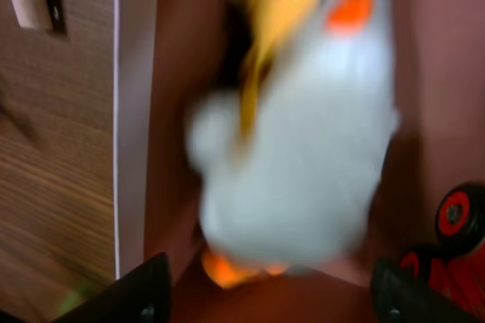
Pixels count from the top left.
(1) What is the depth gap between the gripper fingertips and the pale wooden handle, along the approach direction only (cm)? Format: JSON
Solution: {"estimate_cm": 10.0}
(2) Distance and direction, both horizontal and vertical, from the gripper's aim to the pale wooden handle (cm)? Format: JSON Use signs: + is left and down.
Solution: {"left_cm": 12.9, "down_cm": -7.6}
